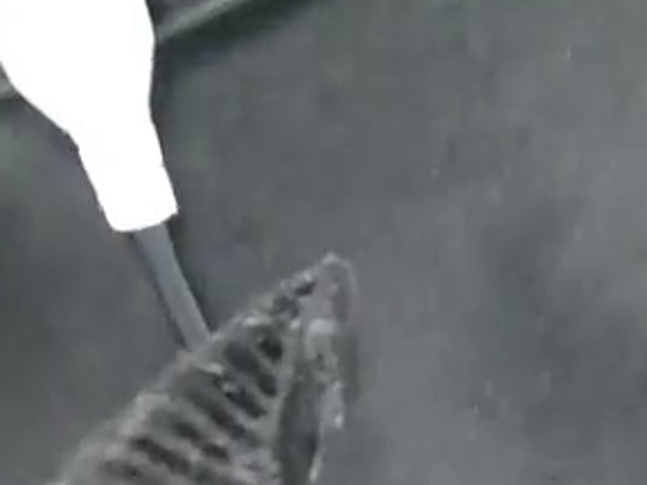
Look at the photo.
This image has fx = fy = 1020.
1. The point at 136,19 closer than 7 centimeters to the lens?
no
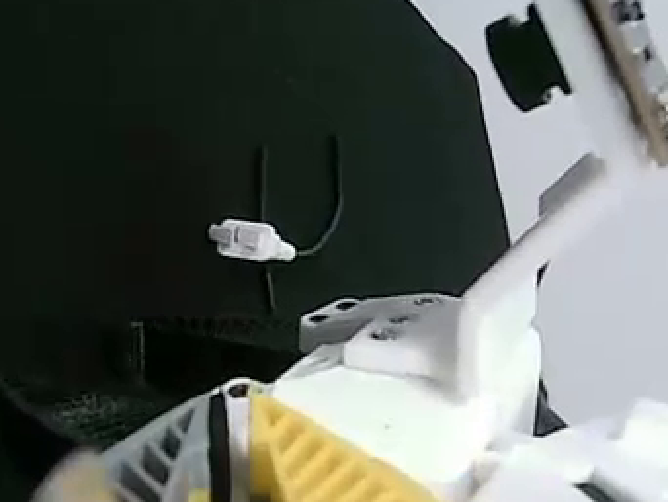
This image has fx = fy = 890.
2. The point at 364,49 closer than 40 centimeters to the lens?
no
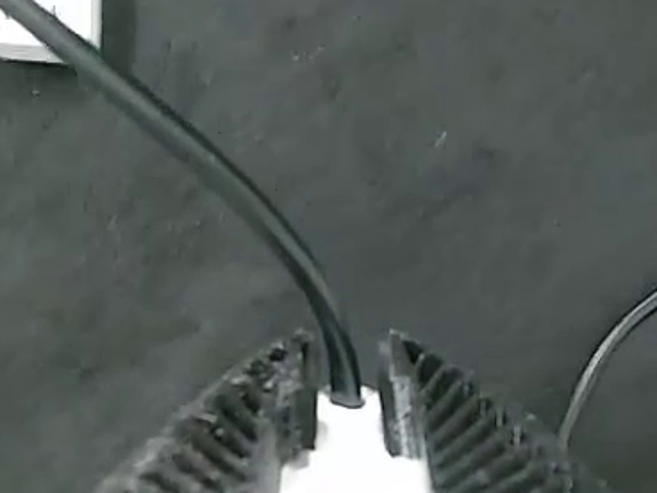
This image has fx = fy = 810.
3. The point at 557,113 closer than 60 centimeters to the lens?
yes
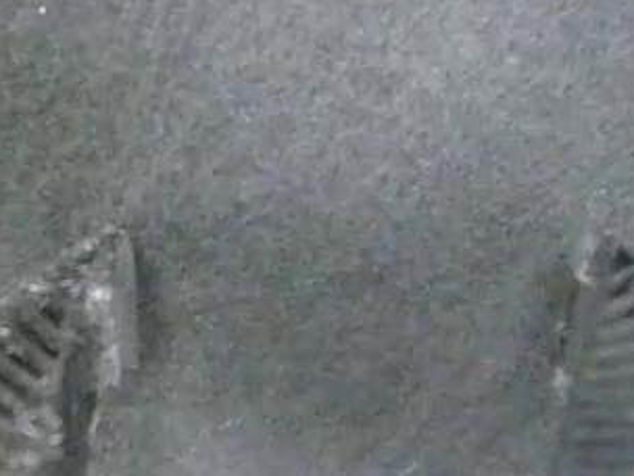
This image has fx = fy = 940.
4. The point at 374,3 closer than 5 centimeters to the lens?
no
